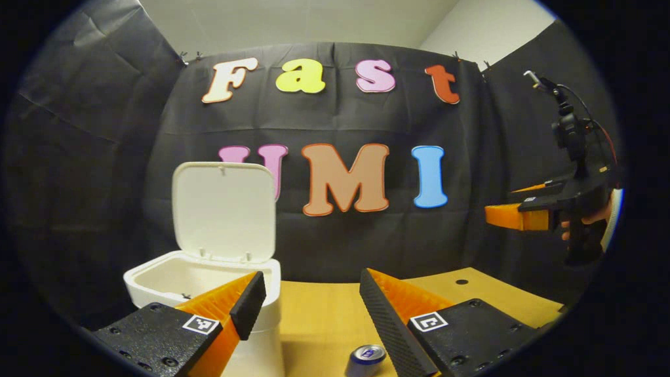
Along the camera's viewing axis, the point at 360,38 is 152.8 cm out.
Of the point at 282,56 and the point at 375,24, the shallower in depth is the point at 282,56.
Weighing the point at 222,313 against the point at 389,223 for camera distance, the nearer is the point at 222,313.
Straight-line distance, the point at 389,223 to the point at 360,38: 196.9 cm.
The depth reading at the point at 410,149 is 76.1 cm.
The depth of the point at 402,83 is 76.8 cm.
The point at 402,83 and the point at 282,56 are 58.6 cm apart.
